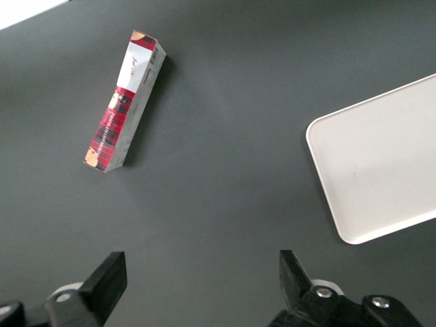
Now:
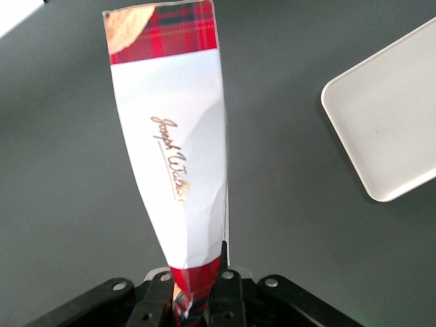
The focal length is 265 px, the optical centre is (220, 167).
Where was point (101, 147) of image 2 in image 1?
[89, 139]
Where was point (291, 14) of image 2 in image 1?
[290, 52]
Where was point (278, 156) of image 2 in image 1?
[257, 180]
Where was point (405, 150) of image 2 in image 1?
[378, 198]
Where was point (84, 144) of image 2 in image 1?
[73, 134]
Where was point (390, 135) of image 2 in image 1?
[367, 181]
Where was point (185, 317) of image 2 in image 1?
moved
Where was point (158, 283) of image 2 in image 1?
on the gripper
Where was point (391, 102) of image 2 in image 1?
[371, 149]
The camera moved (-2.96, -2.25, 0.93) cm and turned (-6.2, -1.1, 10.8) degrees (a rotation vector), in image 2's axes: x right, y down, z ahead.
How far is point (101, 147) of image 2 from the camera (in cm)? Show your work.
In image 1: (89, 139)
Lens distortion: small
Without the rotation = (89, 139) rotated by (6.2, 1.1, -10.8) degrees = (88, 135)
Disparity in x = 88 − 101 = -13 px
Pixels from centre = 88 − 220 = -132 px
Depth = (focal length × move right − pixels from centre × move ahead) / disparity = (265 × (-2.96) − (-132) × 0.93) / (-13) = (-784.4 − (-122.76)) / (-13) = -661.64 / (-13) = 50.9 cm
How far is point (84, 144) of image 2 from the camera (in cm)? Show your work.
In image 1: (73, 134)
Lens distortion: small
Without the rotation = (73, 134) rotated by (6.2, 1.1, -10.8) degrees = (71, 133)
Disparity in x = 71 − 84 = -13 px
Pixels from centre = 71 − 220 = -149 px
Depth = (focal length × move right − pixels from centre × move ahead) / disparity = (265 × (-2.96) − (-149) × 0.93) / (-13) = (-784.4 − (-138.57)) / (-13) = -645.83 / (-13) = 49.7 cm
